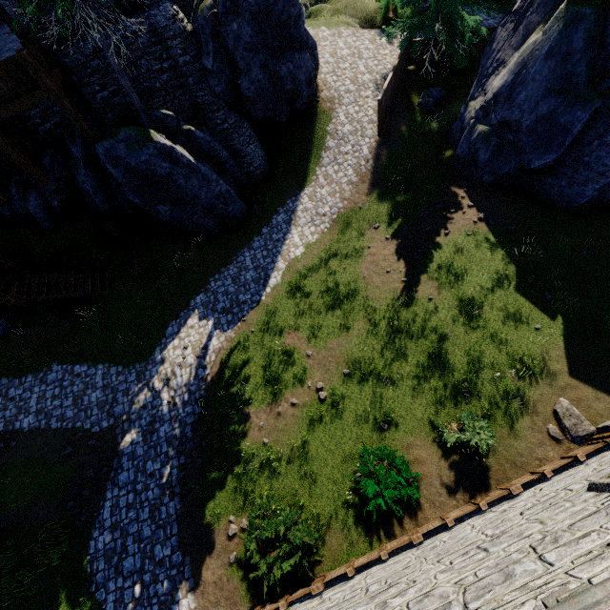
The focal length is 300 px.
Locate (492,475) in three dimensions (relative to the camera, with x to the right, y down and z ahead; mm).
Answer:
(5795, 5264, 9438)

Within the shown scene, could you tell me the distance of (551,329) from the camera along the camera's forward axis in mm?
10117

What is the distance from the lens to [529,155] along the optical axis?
42.4 ft

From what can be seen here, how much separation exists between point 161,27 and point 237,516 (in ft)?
64.9

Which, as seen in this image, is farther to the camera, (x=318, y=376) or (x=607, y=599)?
(x=318, y=376)

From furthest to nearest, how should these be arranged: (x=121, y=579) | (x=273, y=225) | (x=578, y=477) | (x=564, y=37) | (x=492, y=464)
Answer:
(x=273, y=225)
(x=564, y=37)
(x=121, y=579)
(x=492, y=464)
(x=578, y=477)

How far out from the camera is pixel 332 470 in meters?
10.4

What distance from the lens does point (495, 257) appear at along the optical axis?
12812mm

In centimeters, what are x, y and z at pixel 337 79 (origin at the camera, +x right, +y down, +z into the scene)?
(199, -1367, 1850)

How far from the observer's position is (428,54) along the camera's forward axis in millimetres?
17312

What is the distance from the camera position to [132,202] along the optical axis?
17750 mm

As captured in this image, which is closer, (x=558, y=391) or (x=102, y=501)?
(x=558, y=391)

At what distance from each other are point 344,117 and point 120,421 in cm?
1931

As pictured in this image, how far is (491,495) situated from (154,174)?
1717 centimetres

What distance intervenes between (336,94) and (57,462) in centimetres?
2305

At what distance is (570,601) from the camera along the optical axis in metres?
2.22

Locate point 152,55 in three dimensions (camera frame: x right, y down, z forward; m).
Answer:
(-6.90, -11.31, 13.84)

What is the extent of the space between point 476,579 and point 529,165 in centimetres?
1492

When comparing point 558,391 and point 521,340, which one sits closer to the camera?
point 558,391

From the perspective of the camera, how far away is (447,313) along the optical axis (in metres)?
12.1

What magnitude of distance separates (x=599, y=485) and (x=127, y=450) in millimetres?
14567

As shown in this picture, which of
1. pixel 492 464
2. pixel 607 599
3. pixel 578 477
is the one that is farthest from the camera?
pixel 492 464

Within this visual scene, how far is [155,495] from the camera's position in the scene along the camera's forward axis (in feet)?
36.9
